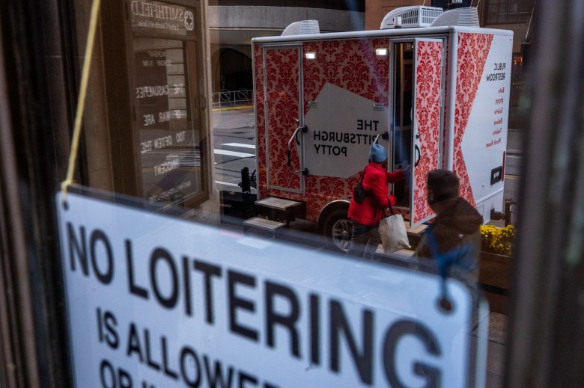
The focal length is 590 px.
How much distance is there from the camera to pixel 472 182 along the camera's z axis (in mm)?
6723

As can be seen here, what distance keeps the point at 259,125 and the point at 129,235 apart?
6.26 m

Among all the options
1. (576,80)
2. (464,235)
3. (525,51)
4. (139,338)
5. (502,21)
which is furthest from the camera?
(502,21)

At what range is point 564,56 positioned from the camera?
2.47 feet

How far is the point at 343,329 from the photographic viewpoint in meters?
1.23

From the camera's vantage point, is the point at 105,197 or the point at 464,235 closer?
the point at 105,197

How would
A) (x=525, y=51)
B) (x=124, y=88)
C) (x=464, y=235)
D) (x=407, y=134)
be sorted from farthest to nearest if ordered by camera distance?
(x=407, y=134) → (x=464, y=235) → (x=124, y=88) → (x=525, y=51)

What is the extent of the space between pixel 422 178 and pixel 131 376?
4967 mm

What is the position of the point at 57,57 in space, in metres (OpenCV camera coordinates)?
(-0.72, -0.42, 1.82)

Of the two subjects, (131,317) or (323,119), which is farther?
(323,119)

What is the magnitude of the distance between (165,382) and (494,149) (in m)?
6.25

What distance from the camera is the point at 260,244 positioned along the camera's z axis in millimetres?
1646

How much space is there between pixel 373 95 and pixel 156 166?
3772 millimetres

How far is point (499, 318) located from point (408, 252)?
3.99 meters

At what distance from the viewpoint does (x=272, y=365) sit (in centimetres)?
139

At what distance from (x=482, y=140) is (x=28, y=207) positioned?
19.2 ft

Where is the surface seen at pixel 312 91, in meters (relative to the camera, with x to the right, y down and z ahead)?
(0.24, -1.21, 6.98)

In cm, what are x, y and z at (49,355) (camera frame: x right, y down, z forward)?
(-77, 51, 188)

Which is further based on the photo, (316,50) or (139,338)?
(316,50)

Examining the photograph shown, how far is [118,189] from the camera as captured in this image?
6.84 ft

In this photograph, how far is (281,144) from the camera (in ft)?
24.9

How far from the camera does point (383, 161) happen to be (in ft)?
18.1

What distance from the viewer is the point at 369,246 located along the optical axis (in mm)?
5695
